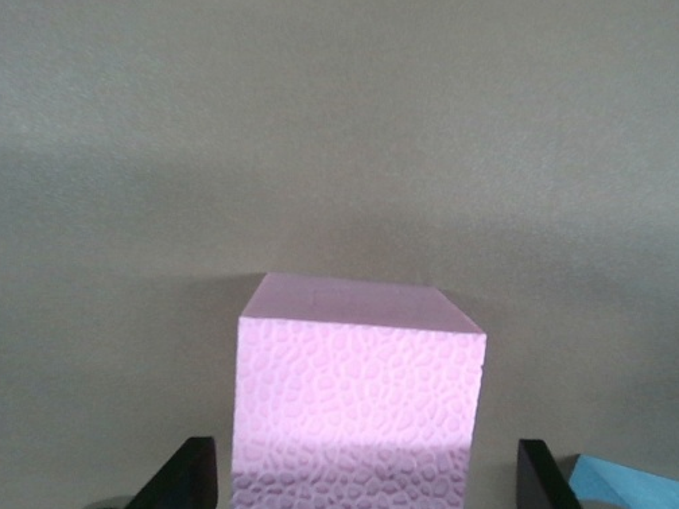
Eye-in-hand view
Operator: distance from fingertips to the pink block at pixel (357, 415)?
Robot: approx. 55mm
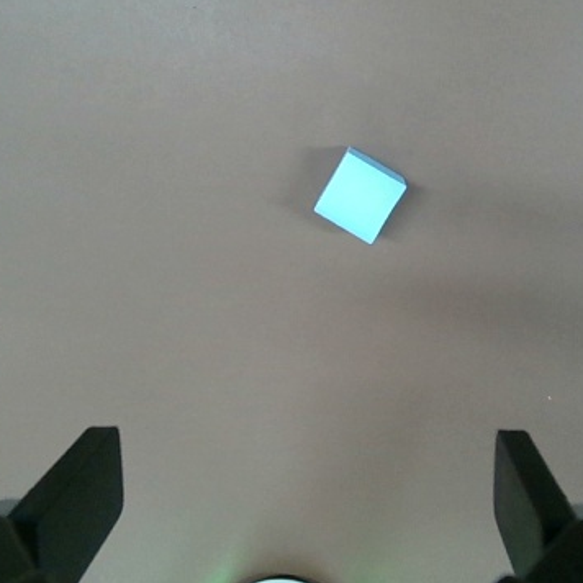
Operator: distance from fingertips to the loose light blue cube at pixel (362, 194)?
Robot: approx. 404mm
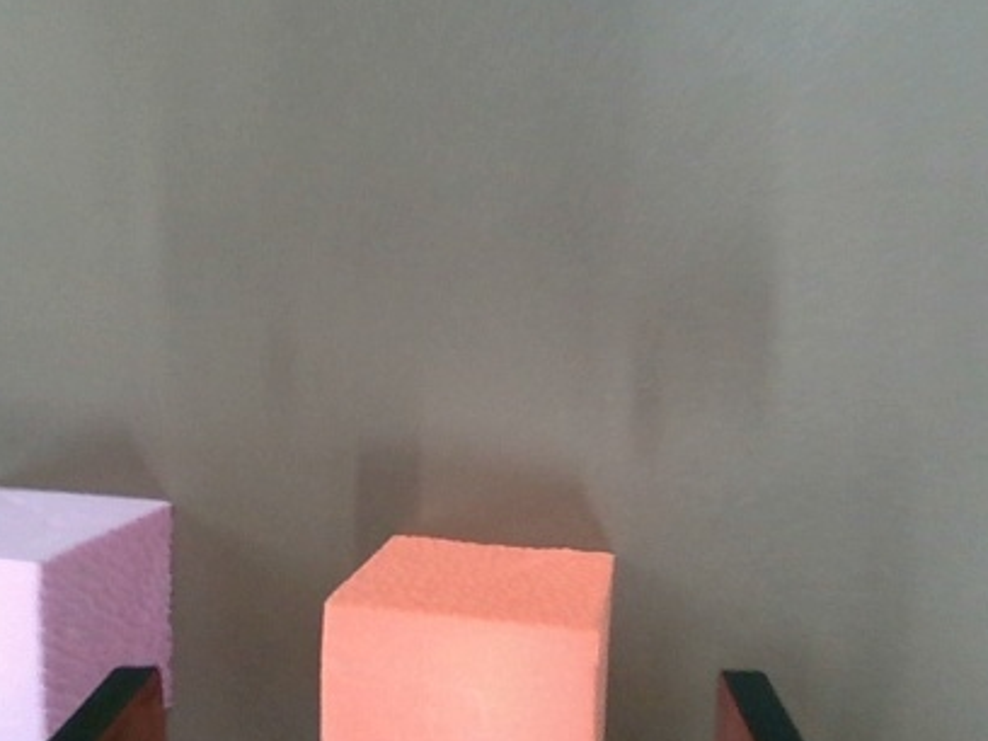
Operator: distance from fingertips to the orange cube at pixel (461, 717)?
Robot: approx. 26mm
